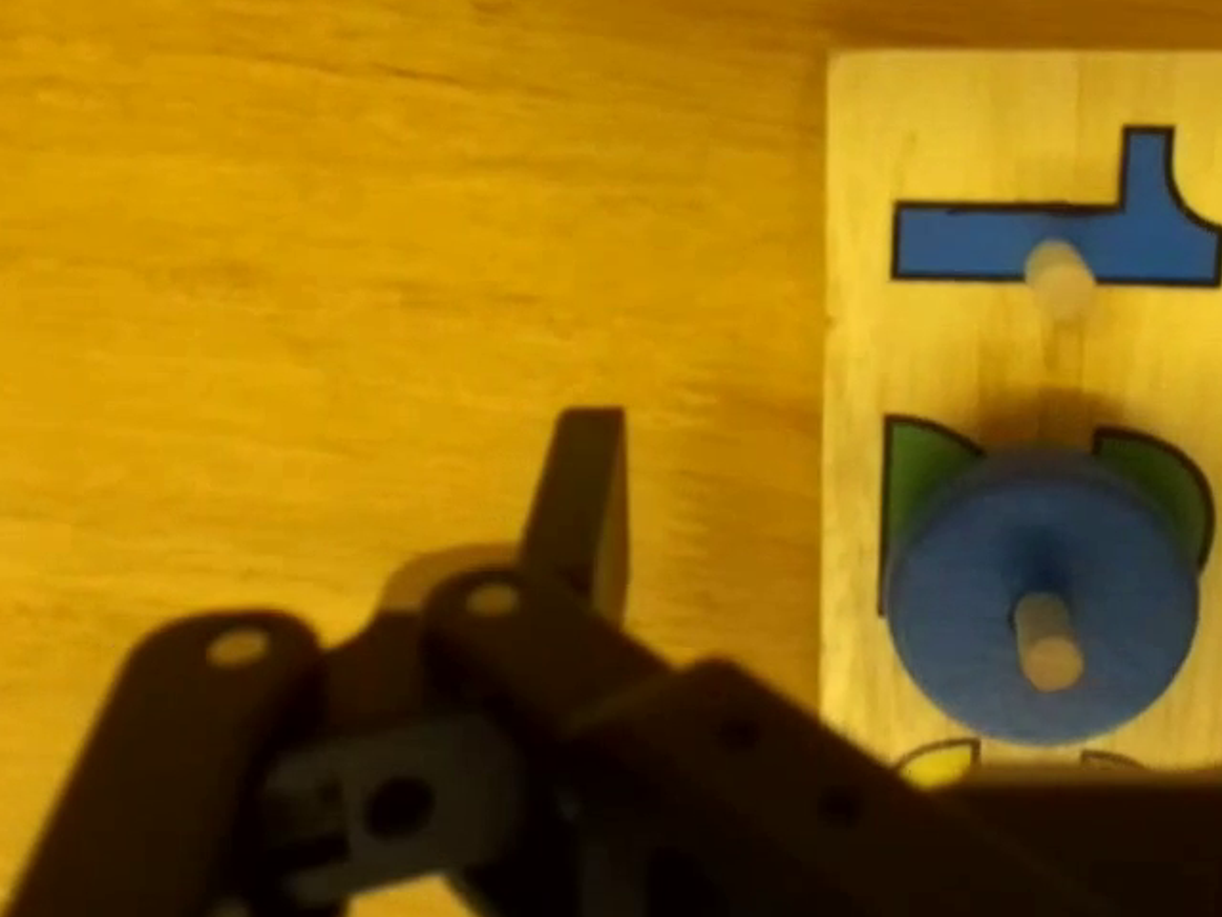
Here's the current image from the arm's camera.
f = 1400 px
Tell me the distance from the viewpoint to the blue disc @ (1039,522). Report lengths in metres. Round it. 0.17 metres
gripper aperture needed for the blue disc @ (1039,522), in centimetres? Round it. 4 centimetres
